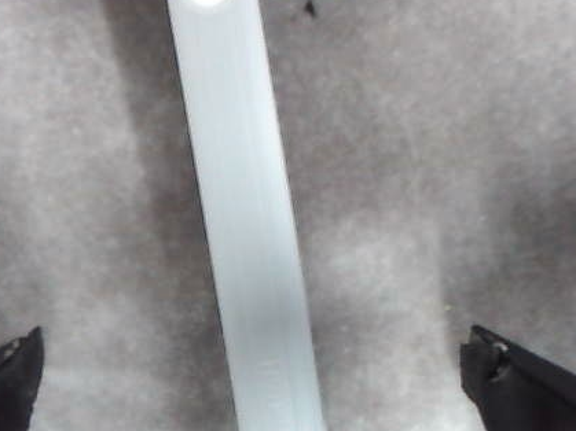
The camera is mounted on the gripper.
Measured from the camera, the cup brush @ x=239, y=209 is 129 mm away.
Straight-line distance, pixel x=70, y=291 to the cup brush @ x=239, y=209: 47 mm.
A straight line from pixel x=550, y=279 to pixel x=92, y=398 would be 109 mm long.
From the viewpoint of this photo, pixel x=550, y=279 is 149 mm away.
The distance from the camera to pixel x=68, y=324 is 142 mm.
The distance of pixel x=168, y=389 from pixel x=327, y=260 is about 47 mm.
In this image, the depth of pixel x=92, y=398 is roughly 141 mm.
